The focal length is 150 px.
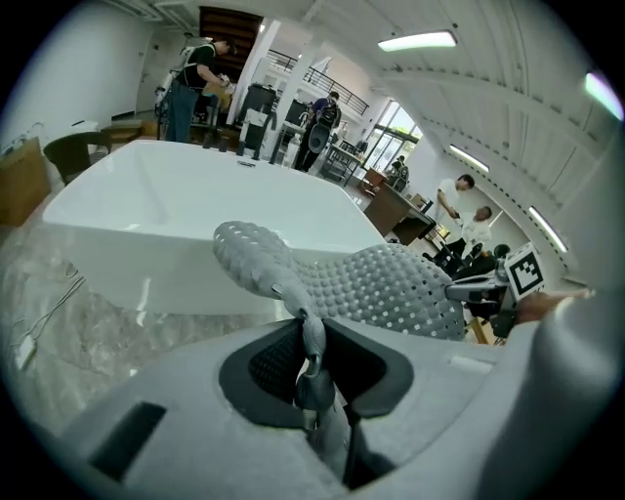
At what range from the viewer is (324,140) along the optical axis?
213.4cm

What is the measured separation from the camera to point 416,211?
4.631 feet

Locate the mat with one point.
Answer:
[371,284]

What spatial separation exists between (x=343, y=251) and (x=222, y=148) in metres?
0.866

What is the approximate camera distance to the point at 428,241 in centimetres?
475.3

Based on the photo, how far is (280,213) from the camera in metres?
0.541

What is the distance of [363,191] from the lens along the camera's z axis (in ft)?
14.047

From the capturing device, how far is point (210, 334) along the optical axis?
1.893 feet

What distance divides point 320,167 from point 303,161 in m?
1.099

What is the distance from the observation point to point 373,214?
1719mm

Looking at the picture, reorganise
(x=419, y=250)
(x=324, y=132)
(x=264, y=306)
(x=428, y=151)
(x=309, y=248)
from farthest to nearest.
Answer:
(x=428, y=151), (x=419, y=250), (x=324, y=132), (x=264, y=306), (x=309, y=248)

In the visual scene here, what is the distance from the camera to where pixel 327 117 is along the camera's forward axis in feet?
6.204

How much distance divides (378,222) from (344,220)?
1134 mm

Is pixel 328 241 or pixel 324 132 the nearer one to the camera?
pixel 328 241

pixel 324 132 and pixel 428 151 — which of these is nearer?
pixel 324 132

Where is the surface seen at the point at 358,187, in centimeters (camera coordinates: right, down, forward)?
(142.1, -185.2, 429.5)

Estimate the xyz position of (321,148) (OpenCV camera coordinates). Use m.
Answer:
(0.147, -1.673, 2.229)

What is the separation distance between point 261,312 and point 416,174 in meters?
6.874
